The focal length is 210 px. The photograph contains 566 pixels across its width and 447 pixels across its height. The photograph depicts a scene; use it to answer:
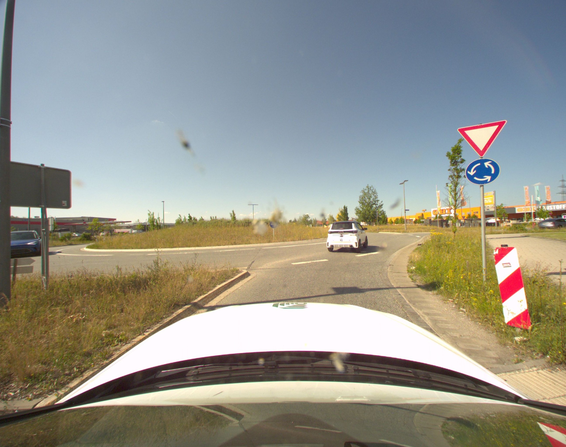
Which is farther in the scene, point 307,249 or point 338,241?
point 307,249

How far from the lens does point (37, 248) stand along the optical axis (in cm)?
1338

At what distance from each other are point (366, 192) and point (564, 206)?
288ft

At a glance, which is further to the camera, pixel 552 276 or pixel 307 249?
pixel 307 249

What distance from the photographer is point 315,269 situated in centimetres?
654

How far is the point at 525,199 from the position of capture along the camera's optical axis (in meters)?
50.4

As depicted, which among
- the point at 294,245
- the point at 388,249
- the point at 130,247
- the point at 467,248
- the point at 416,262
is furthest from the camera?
the point at 130,247

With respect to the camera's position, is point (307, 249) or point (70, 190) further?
point (307, 249)

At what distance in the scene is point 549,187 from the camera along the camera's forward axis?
50475 millimetres

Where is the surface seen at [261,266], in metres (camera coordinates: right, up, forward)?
(-0.86, -1.49, 7.22)

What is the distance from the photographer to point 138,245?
1420 centimetres

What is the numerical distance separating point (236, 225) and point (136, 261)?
1198 cm

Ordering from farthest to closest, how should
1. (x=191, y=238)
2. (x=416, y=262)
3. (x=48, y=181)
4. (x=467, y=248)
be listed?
(x=191, y=238) > (x=467, y=248) > (x=416, y=262) > (x=48, y=181)

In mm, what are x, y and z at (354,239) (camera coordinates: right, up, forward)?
(2980, -745, 9352)

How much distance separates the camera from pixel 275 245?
1349 cm

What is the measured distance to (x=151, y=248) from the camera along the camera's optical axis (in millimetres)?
13824

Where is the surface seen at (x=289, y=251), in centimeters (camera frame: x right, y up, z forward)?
(11, -147, 1085)

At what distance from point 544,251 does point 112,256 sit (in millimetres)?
19632

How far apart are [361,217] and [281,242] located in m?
42.0

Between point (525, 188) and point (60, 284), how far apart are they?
3051 inches

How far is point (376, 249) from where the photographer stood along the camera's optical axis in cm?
1034

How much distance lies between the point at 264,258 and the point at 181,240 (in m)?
7.90

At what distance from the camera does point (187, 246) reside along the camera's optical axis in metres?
13.6
